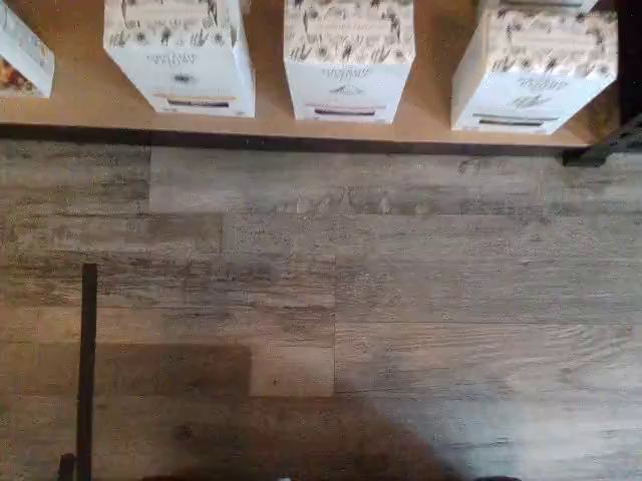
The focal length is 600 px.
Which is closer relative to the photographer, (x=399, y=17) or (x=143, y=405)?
(x=399, y=17)

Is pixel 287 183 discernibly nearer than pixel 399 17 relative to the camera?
No

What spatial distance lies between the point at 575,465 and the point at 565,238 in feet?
0.939

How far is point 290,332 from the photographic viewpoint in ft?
2.558

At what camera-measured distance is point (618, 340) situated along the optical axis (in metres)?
0.781

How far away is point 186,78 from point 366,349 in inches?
15.41

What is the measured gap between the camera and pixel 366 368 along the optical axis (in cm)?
77.4

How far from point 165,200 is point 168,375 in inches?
8.92

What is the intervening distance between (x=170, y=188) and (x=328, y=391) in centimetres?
33.7

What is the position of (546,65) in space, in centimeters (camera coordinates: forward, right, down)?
(55.6, 19.8, -17.0)

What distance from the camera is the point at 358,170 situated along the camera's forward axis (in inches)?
31.77

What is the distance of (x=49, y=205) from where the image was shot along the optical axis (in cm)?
79.9

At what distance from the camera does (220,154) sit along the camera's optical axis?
80.8cm

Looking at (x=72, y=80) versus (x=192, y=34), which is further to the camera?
(x=72, y=80)

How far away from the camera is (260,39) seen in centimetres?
74.8

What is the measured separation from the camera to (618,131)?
693 mm

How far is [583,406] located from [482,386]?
130 mm

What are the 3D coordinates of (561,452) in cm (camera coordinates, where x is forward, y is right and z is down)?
(76.4, 29.0, 25.2)

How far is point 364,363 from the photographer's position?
0.775m

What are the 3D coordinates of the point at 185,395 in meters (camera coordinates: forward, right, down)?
(0.771, -0.184, 0.182)

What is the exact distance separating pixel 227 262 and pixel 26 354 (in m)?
0.279
